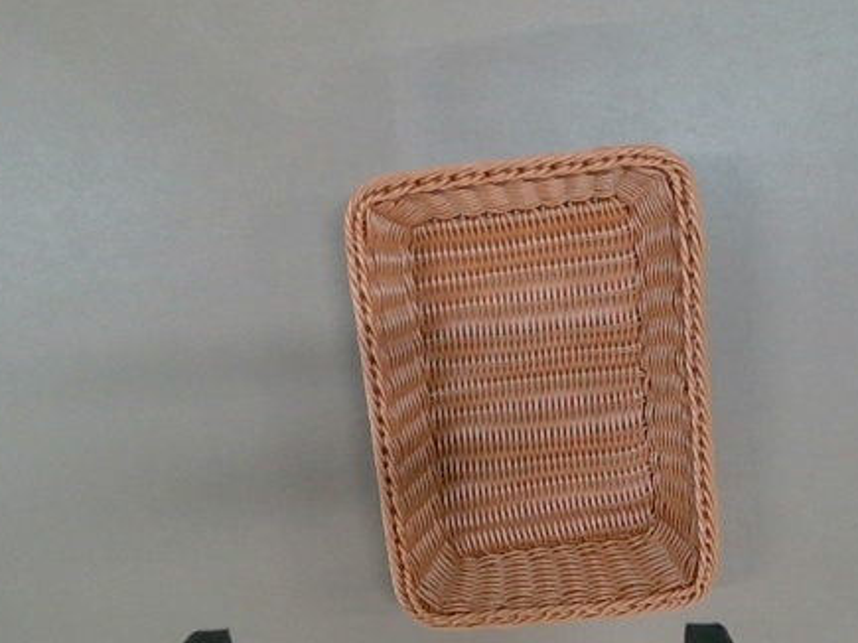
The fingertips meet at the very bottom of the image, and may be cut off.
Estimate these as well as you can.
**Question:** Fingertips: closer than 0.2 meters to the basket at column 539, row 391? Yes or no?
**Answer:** No.

